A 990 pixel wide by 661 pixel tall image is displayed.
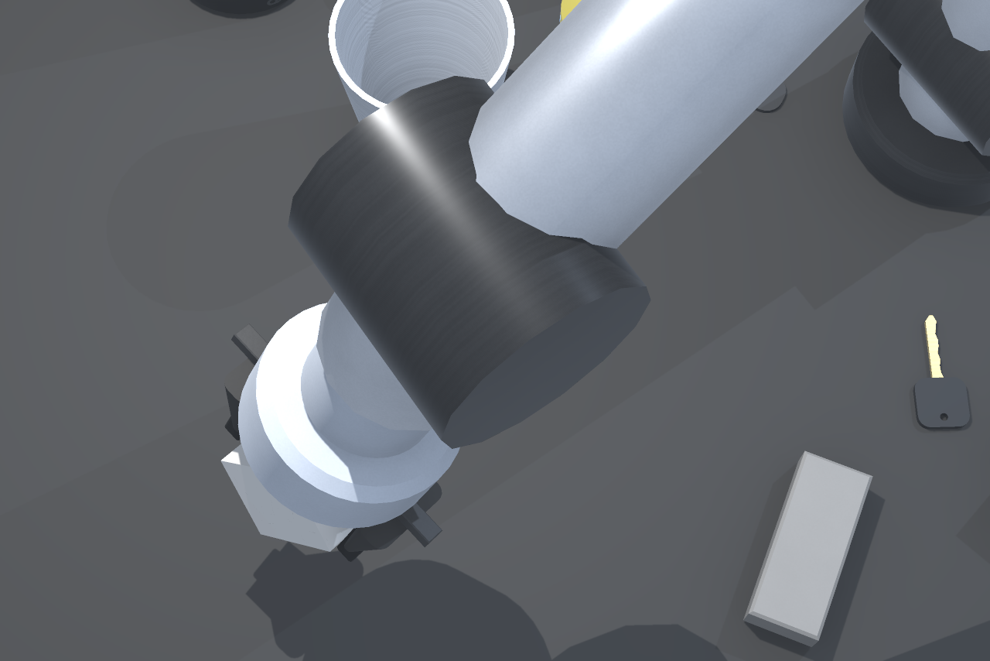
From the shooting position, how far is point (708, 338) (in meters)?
0.858

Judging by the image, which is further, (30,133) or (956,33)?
(30,133)

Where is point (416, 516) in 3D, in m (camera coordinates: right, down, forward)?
(-0.031, 0.074, 0.677)

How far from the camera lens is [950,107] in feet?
2.650

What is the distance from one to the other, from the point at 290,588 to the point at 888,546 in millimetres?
290

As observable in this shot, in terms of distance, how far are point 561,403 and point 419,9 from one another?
0.208 meters

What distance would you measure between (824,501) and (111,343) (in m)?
0.362

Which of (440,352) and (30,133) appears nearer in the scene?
(440,352)

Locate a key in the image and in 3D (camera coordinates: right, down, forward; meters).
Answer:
(939, 392), at (0.222, 0.031, 0.845)

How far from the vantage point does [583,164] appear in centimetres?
51.1

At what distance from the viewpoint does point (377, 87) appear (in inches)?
34.38

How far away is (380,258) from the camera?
0.523m

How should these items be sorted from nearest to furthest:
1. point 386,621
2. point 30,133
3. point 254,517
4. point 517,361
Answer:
point 517,361 < point 254,517 < point 386,621 < point 30,133

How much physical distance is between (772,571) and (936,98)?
24.1 cm

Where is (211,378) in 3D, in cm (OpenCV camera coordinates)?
(-14.2, 2.4, 84.9)

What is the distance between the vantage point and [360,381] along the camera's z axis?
0.580 meters

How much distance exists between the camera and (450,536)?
82.2cm

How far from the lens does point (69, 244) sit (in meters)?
0.874
